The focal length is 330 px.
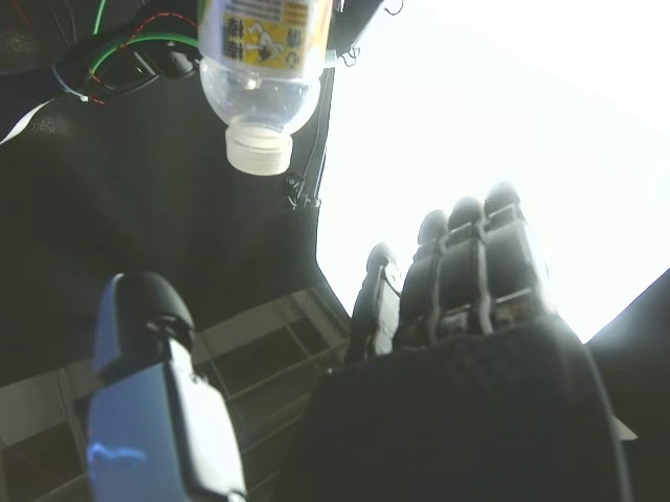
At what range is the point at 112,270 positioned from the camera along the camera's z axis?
0.733m

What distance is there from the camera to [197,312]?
0.959 meters
